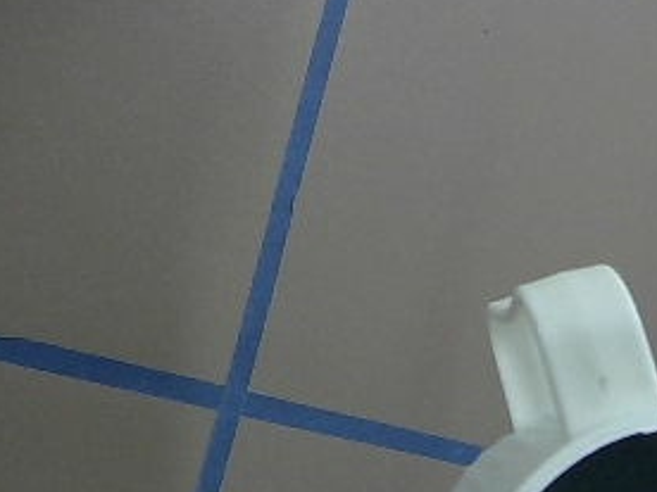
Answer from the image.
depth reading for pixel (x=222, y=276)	0.449 meters.
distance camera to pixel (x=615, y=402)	0.206 meters.
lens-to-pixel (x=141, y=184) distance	0.435 meters.
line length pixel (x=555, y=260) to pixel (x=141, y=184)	0.198 meters.
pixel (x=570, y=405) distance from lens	0.207 meters.
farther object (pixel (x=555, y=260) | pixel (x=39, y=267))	Pixel (x=555, y=260).
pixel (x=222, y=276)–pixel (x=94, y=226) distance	0.055 meters.
